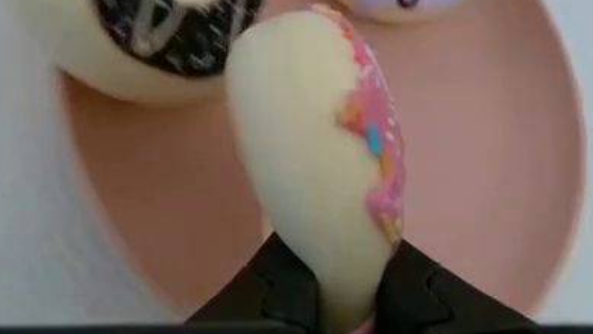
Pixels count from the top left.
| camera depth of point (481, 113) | 21 cm |
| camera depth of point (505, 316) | 6 cm |
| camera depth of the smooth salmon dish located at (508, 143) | 21 cm |
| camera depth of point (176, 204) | 16 cm |
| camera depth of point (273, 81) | 8 cm |
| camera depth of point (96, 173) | 15 cm |
